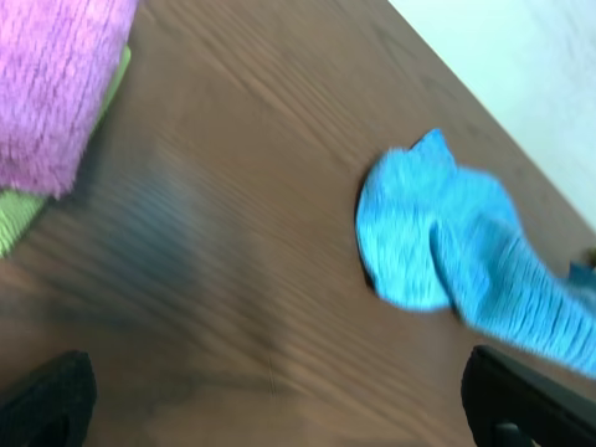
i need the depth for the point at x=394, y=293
approx. 31.1 centimeters
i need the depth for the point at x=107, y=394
approx. 16.0 centimeters
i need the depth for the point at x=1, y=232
approx. 14.5 centimeters
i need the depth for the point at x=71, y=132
approx. 13.0 centimeters
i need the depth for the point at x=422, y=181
approx. 36.6 centimeters
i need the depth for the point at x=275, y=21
approx. 34.6 centimeters
